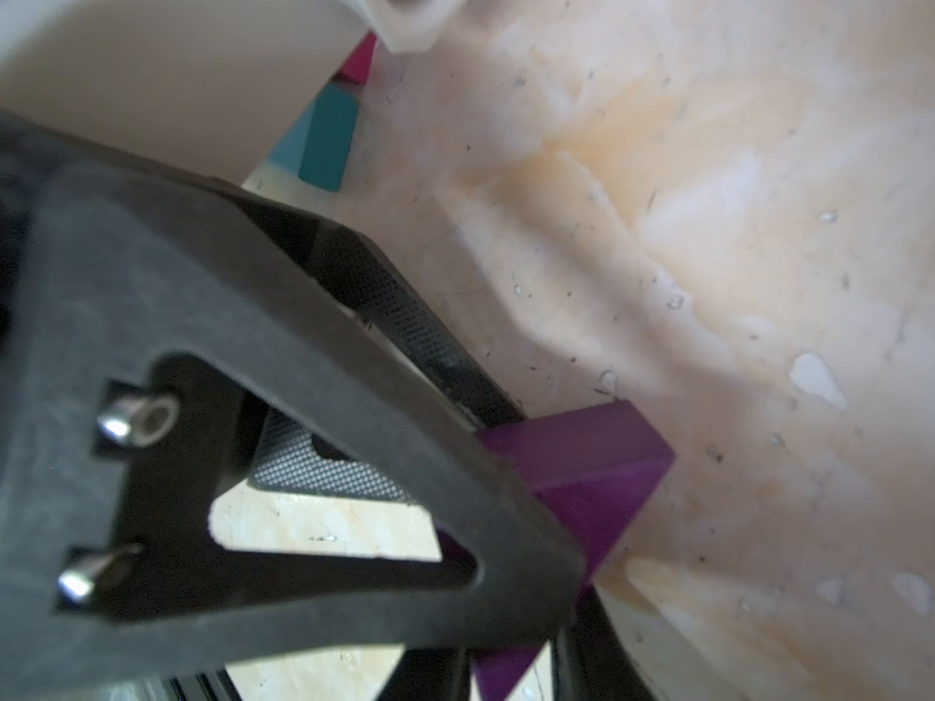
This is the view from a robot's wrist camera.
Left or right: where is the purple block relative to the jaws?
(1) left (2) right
(2)
